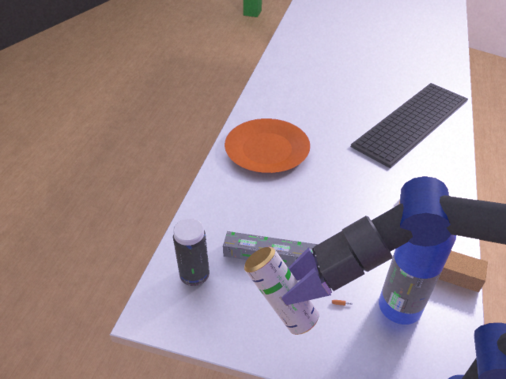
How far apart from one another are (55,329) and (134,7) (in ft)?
9.852

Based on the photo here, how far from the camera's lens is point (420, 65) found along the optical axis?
5.481 ft

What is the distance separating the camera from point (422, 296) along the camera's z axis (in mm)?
895

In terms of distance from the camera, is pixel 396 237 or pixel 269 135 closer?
pixel 396 237

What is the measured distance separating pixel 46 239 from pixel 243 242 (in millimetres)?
1567

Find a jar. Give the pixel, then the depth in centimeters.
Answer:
(191, 252), 94.1 centimeters

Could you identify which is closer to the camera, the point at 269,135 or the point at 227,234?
the point at 227,234

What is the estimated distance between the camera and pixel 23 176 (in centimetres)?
261.1

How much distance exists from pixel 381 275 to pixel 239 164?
46.0cm

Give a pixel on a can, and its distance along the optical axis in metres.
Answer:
[278, 286], 0.692 metres

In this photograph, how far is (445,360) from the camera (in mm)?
910

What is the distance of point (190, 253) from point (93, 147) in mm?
2039

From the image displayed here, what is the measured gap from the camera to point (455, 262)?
1.020 m

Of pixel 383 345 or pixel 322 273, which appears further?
pixel 383 345

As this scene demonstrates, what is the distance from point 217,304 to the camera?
994mm

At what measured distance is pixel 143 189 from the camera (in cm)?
254.0

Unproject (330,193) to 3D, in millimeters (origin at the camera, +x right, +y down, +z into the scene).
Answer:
(196, 9, 1225)

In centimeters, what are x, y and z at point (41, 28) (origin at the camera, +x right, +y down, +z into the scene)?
(-163.6, -125.1, 377.5)

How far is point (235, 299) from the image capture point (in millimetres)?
1003
